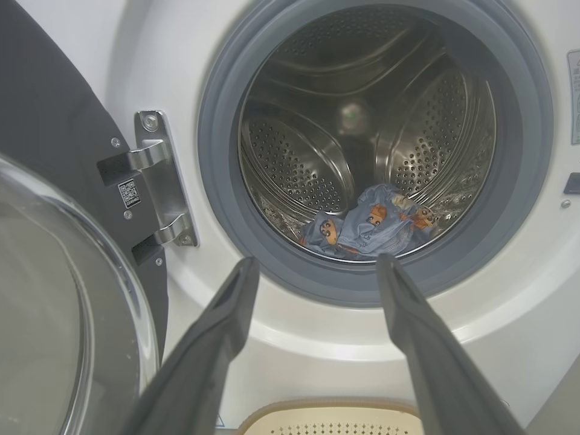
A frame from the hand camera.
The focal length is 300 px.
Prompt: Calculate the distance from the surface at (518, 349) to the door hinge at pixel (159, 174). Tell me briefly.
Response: approx 0.446 m

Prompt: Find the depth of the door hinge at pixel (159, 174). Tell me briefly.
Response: Maybe 0.277 m.

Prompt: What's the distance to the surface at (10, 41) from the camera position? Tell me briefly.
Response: Maybe 0.153 m.

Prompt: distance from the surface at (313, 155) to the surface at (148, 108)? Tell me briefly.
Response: About 0.382 m, straight-line.

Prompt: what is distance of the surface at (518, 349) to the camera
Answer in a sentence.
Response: Its depth is about 0.329 m.

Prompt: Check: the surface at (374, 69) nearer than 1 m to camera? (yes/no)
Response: yes

